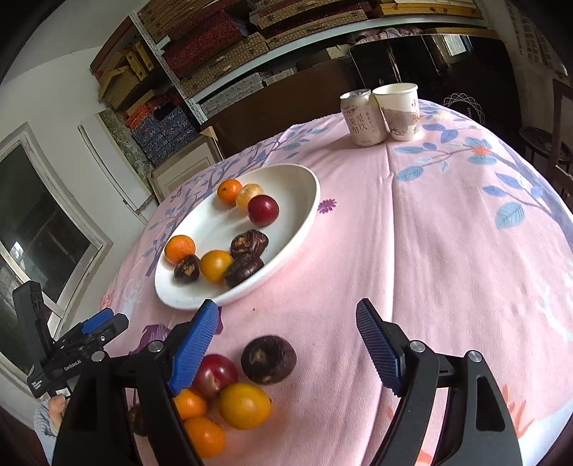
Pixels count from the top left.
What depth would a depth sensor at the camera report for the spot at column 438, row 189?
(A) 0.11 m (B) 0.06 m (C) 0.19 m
(C)
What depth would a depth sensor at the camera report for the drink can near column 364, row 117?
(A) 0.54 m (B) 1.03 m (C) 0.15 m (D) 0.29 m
(D)
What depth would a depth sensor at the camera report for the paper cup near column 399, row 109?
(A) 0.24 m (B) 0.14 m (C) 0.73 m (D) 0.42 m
(A)
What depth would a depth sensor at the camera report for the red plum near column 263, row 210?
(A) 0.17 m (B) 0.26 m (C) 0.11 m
(B)
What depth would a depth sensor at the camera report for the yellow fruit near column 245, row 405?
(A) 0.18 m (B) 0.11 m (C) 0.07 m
(B)
